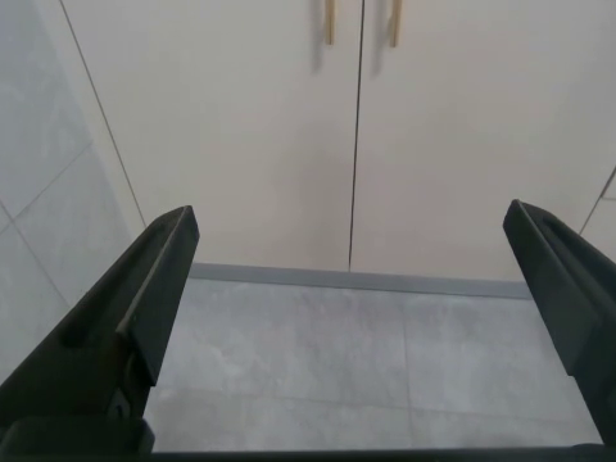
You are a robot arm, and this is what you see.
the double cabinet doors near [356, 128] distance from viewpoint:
0.656 metres.
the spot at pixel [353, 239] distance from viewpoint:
0.820 metres.
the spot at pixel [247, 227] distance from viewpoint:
0.821 metres.
